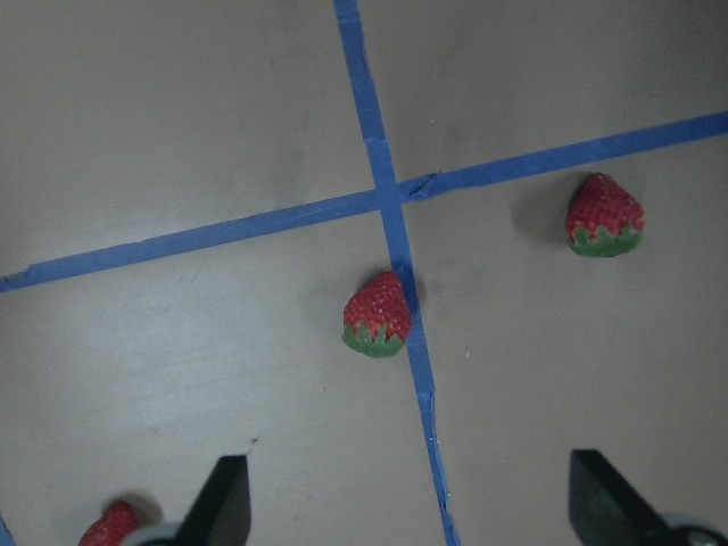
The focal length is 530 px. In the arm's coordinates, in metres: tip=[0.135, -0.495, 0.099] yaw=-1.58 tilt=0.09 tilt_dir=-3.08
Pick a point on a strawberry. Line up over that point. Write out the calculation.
Strawberry: at (378, 321)
Where the gripper would land: (390, 349)
Gap right in the picture ~ -0.006 m
Gap up in the picture ~ 0.024 m
Picture right, in the arm's axes = (cos(yaw), sin(yaw)) = (cos(-1.58), sin(-1.58)) = (-0.009, -1.000)
Picture up, in the arm's axes = (-sin(yaw), cos(yaw)) = (1.000, -0.009)
Move = gap right * picture right + gap up * picture up = -0.006 * (-0.009, -1.000) + 0.024 * (1.000, -0.009) = (0.024, 0.006) m
Target = tip + move = (0.135, -0.495) + (0.024, 0.006) = (0.159, -0.489) m
Distance to move = sqrt(0.024**2 + 0.006**2) = 0.025 m
Lined up before moving (within 0.02 m)? 0.025 >= 0.02, so no
